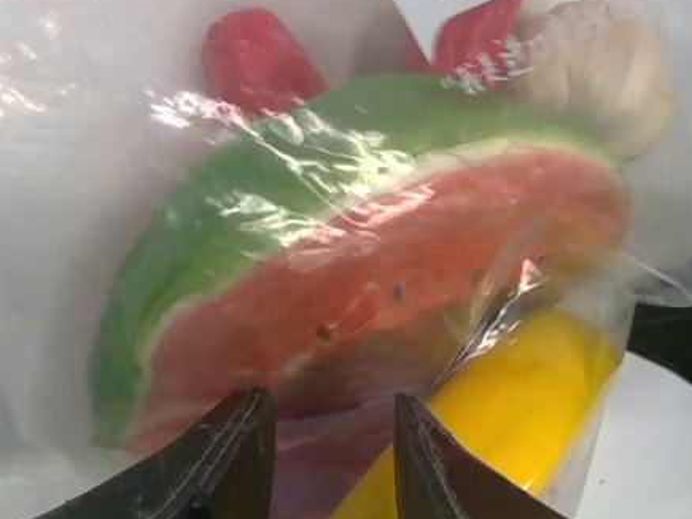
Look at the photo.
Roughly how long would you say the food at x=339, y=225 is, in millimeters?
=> Around 117 mm long.
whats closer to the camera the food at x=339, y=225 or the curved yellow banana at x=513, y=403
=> The food is in front.
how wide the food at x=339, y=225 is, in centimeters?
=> About 5.1 cm across.
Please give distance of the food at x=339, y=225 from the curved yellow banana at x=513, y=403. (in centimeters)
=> Estimated: 6.1 cm.
